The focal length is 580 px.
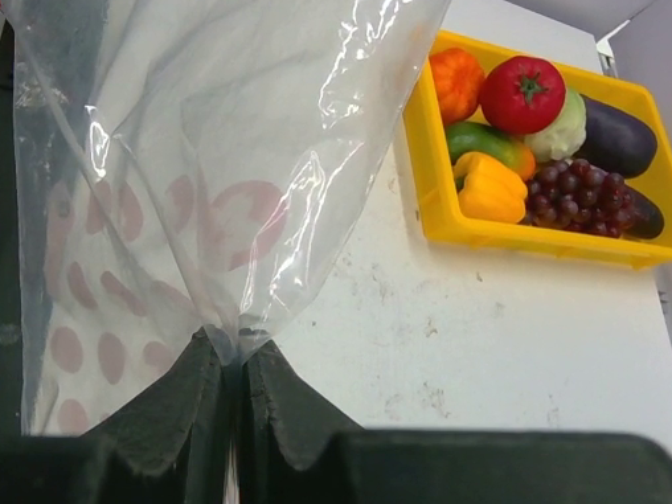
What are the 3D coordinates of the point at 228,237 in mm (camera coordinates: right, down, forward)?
(-33, -4, 170)

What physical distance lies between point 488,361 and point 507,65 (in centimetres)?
30.3

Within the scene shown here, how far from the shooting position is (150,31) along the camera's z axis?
0.571 feet

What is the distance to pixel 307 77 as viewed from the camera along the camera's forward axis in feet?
0.55

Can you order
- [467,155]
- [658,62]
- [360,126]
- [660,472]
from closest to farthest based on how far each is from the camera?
[660,472]
[360,126]
[467,155]
[658,62]

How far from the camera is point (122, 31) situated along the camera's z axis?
174mm

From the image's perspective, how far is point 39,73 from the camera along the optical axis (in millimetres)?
181

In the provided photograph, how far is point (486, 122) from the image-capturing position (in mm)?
717

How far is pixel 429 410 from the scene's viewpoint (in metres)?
0.54

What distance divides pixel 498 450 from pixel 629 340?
757 millimetres

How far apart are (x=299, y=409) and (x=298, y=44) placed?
114mm

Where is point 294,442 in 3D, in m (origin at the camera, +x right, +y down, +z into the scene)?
(-0.006, 0.025, 0.075)

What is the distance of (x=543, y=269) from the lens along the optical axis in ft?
2.27

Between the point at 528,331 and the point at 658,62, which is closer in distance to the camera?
the point at 528,331

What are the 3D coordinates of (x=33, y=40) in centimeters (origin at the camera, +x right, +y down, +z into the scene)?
(-10.0, -7.1, 17.8)

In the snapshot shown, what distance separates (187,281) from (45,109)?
0.262 ft

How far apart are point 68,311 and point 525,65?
1.831 ft

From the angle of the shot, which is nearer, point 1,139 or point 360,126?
point 360,126

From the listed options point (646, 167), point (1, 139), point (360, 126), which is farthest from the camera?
point (646, 167)

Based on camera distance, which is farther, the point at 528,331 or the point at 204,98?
the point at 528,331

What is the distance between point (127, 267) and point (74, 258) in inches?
0.92

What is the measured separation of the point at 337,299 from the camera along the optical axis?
53.9cm

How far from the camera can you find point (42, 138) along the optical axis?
18.7cm
